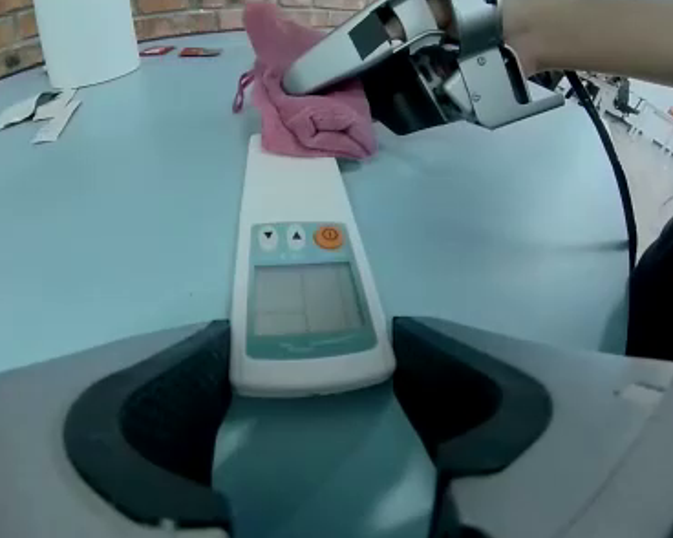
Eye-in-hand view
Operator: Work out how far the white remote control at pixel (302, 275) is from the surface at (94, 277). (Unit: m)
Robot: 0.103
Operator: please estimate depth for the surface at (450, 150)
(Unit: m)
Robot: 0.223
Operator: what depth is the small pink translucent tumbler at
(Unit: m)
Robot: Not visible
